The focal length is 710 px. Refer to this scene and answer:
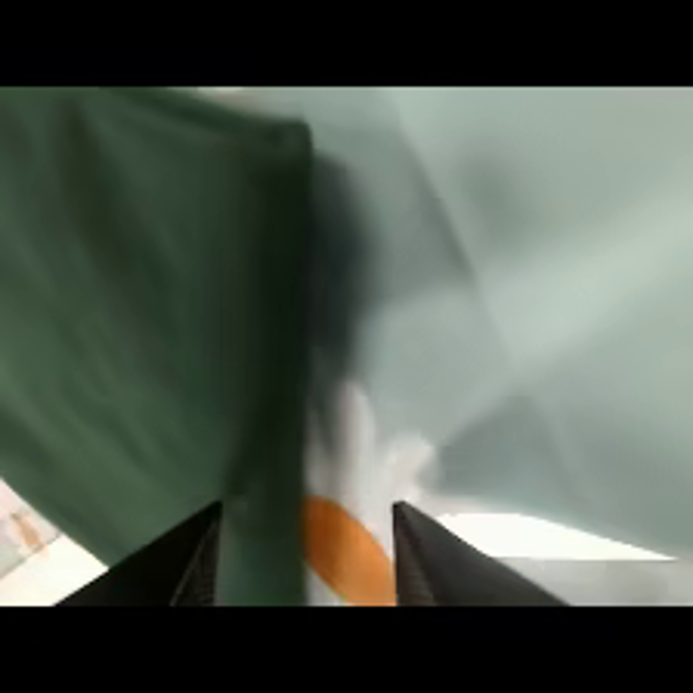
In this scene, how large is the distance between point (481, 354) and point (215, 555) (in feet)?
0.287

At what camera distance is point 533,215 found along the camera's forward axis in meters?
0.116

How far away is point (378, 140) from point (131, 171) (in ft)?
0.229

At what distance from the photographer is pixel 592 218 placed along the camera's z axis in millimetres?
109

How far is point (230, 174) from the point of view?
0.153m

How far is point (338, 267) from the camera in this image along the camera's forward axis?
0.154 m

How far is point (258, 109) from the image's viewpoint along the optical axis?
0.148m

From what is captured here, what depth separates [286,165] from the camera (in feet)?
0.483

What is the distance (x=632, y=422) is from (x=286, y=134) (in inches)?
3.40

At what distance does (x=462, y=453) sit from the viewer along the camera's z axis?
0.156 m

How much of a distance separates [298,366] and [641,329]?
0.287 ft

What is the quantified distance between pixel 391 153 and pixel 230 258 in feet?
0.167

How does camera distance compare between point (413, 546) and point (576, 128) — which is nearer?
point (576, 128)

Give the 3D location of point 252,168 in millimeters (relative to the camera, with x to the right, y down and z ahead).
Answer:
(-10, -46, 150)

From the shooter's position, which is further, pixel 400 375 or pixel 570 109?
pixel 400 375

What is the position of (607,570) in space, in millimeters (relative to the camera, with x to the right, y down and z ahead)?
(62, 37, 143)

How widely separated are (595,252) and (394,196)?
0.130 feet

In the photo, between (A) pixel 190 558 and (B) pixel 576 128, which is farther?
(A) pixel 190 558

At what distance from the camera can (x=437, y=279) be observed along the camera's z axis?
13.7 centimetres

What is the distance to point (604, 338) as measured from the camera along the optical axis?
0.386 feet

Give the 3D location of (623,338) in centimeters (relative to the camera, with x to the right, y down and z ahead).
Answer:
(5.2, -0.8, 11.5)
